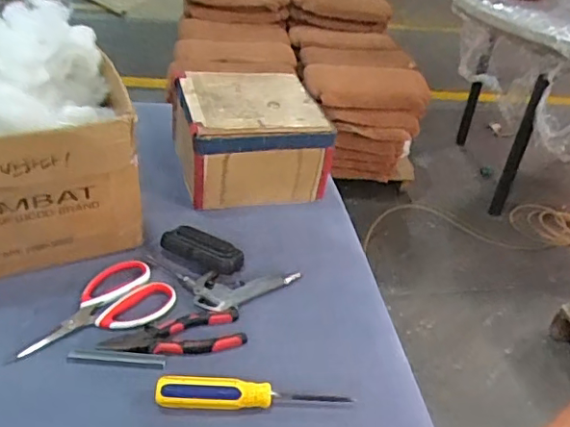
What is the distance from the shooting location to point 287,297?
71.3 centimetres

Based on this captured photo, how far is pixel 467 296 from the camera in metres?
1.93

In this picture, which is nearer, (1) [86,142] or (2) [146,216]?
(1) [86,142]

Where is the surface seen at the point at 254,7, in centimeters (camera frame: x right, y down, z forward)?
(-14.0, -95.1, 260.7)

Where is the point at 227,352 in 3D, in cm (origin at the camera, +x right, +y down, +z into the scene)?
(-6.4, 15.5, 62.9)

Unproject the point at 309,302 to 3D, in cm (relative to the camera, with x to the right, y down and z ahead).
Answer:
(3.1, 11.3, 71.7)

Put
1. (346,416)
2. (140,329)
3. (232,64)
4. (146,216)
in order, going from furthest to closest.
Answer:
(232,64)
(146,216)
(140,329)
(346,416)

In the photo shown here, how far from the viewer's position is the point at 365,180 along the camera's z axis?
227.3 cm

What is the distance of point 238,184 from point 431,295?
1.24 meters

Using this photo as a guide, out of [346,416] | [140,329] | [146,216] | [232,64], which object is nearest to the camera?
[346,416]

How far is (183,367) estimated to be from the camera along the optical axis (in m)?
0.60

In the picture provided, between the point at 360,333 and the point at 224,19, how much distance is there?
1935 millimetres

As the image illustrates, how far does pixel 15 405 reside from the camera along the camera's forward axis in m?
0.57

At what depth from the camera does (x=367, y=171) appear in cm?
223.5

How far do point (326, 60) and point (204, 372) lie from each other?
6.049ft

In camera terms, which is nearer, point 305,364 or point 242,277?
point 305,364

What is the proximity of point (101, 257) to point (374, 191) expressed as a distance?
1.71 m

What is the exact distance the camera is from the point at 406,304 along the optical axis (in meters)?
1.84

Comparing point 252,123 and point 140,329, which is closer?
point 140,329

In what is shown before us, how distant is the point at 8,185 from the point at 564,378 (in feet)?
5.34

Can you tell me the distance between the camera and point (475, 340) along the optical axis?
174.0 centimetres

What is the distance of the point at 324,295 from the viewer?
73.4cm

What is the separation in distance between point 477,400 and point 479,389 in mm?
50
